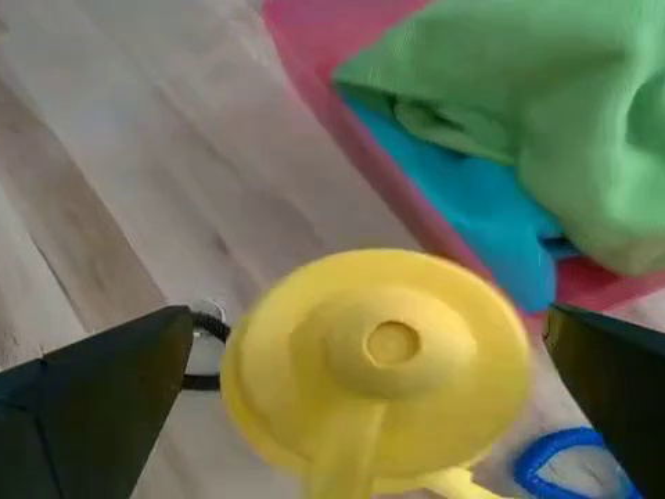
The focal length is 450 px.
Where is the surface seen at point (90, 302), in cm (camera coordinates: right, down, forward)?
(-12.9, 2.8, 24.1)

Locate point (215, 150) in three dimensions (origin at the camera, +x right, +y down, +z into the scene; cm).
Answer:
(-7.1, -6.0, 27.6)

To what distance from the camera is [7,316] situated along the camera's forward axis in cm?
23.6

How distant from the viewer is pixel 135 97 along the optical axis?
287mm

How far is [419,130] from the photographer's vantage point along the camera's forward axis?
0.266m

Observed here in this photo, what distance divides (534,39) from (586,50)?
22 mm

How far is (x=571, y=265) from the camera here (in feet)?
0.837

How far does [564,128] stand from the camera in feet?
0.724

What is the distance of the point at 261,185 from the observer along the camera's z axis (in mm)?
268

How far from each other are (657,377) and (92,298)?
0.247 meters

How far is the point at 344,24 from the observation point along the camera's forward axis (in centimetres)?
30.1

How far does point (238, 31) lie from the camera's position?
30.6 centimetres

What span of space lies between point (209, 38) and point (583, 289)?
0.276m

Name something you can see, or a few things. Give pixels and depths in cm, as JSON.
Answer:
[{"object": "teal cloth", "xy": [481, 228], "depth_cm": 24.9}]

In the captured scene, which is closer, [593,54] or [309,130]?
[593,54]

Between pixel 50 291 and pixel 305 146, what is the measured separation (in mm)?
163

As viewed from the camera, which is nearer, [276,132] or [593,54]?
[593,54]
